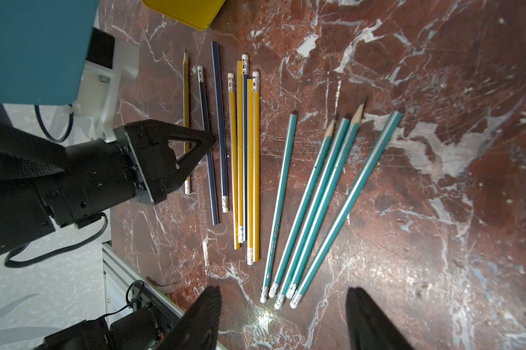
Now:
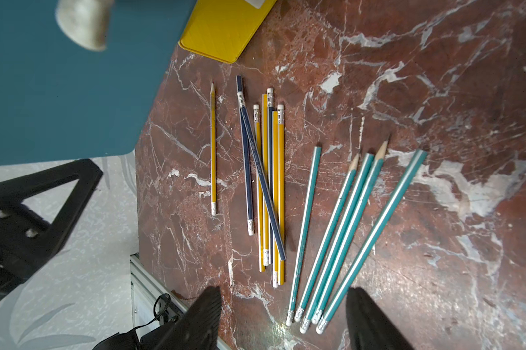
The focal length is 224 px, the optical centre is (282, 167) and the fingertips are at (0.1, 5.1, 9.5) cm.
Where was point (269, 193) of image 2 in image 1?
[244, 167]
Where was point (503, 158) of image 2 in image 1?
[477, 115]
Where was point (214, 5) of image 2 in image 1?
out of view
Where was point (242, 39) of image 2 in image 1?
[215, 3]
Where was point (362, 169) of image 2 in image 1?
[338, 135]
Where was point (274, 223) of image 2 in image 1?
[249, 198]
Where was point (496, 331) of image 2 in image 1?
[464, 292]
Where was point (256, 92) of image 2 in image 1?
[231, 60]
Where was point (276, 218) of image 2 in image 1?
[251, 193]
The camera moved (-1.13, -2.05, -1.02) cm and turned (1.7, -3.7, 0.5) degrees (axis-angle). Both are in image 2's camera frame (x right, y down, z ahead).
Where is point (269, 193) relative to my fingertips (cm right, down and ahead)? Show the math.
In image 1: (244, 167)
Lens distortion: small, but non-square pixels can throw off triangulation
Estimated depth ~ 25.5 cm
Right of the camera ~ -1.5 cm
Down from the camera ~ 2.7 cm
From the fingertips = (right, down, depth) - fingertips = (-1.5, 2.7, 25.5) - (0.1, 5.1, 9.5) = (-1.6, -2.4, 16.0) cm
Is that point where the fingertips would close? no
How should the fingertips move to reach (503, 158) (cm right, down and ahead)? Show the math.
In image 1: (477, 115)
Lens distortion: small, but non-square pixels can throw off triangulation
Estimated depth ~ 13.6 cm
Right of the camera = (x - centre x) * depth / focal length = (503 - 282) * 13.6 / 224 = 13.4 cm
Down from the camera = (y - centre y) * depth / focal length = (158 - 167) * 13.6 / 224 = -0.5 cm
From the fingertips = (right, down, depth) - fingertips = (13.4, -0.5, 13.6) - (0.1, 5.1, 9.5) = (13.3, -5.6, 4.1) cm
Is that point where the fingertips would close? no
